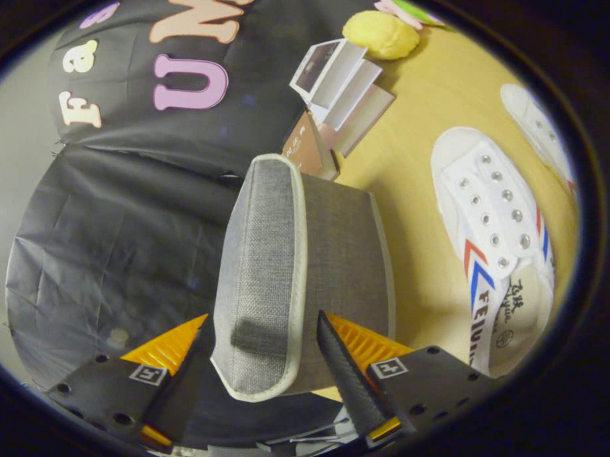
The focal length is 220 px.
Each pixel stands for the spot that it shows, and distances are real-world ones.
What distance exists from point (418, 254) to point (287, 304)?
0.172m

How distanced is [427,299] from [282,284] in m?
0.166

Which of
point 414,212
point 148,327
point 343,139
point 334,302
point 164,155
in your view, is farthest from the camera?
point 164,155

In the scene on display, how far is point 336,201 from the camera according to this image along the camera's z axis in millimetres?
237

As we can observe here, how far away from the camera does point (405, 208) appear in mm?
255

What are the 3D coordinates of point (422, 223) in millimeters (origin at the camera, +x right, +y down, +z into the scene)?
(139, -7, 227)

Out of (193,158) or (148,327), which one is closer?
(148,327)

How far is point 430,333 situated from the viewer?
17.2cm

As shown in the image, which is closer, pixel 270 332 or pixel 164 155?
pixel 270 332

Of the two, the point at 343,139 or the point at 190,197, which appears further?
the point at 190,197

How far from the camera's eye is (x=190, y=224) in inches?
35.23

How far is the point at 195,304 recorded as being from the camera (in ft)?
2.584

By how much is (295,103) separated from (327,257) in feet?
2.465

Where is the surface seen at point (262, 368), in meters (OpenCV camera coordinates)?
(-0.022, 0.102, 0.109)

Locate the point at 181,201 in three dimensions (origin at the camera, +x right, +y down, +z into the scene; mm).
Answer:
(-585, -157, 911)

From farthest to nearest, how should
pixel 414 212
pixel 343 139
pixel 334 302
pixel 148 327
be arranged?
pixel 148 327 > pixel 343 139 > pixel 414 212 > pixel 334 302

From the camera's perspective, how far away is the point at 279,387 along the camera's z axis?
0.329 feet

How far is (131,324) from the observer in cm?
62.8

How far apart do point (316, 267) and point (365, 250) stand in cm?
7.2

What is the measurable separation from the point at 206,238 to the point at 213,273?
0.624 feet

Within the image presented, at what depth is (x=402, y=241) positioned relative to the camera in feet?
0.819

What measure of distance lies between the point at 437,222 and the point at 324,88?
0.934 ft

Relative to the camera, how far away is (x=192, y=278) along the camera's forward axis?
82.4cm
